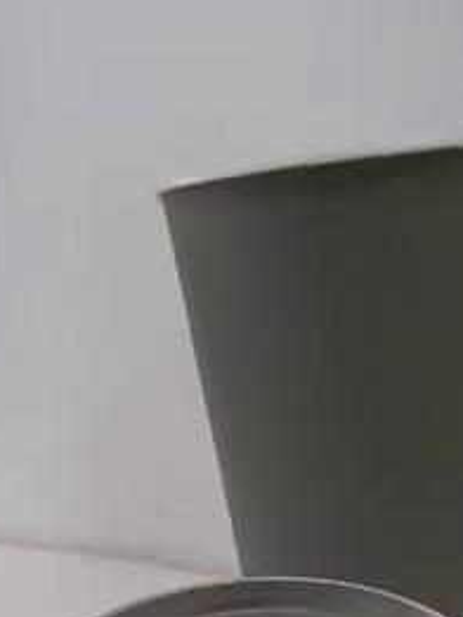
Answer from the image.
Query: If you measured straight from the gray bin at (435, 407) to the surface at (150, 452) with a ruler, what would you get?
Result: It comes to 35.4 centimetres.
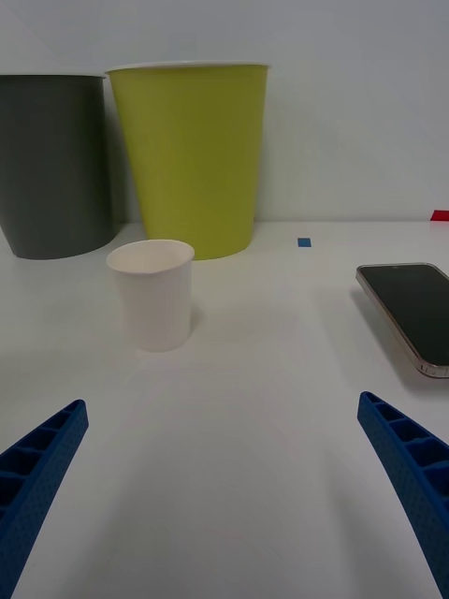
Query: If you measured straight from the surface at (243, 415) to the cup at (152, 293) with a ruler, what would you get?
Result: It comes to 11.4 centimetres.
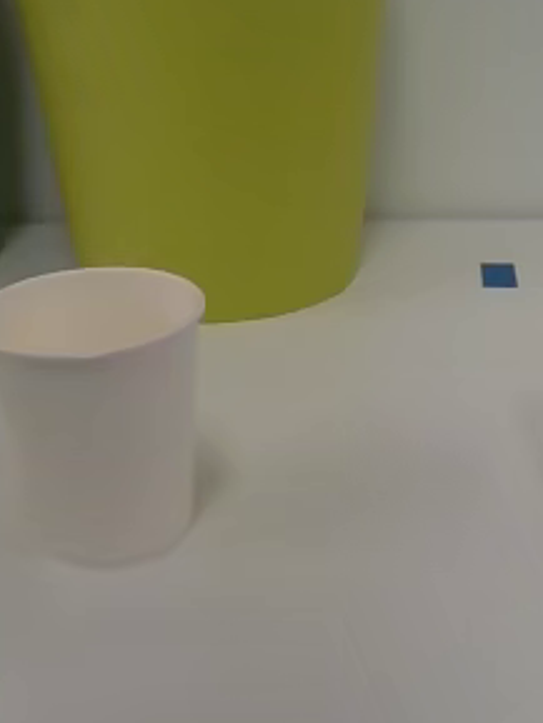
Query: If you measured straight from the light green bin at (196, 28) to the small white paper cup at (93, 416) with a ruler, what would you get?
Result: It comes to 22.1 centimetres.
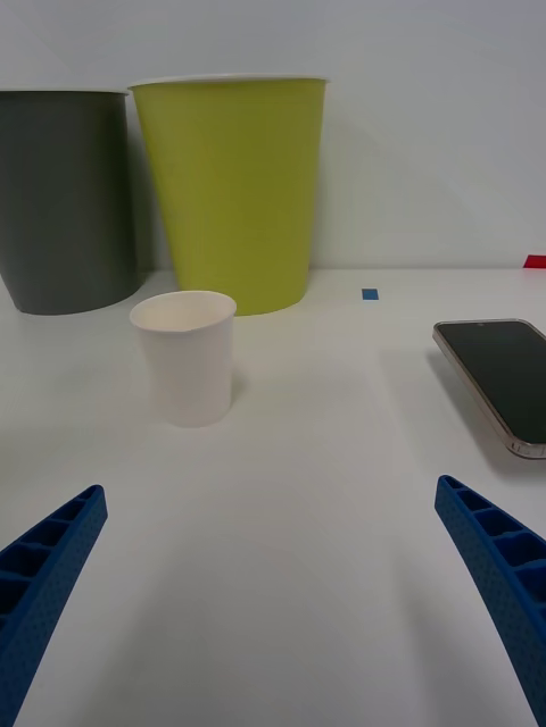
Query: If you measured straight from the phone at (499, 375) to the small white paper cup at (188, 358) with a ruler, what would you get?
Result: It comes to 20.9 centimetres.
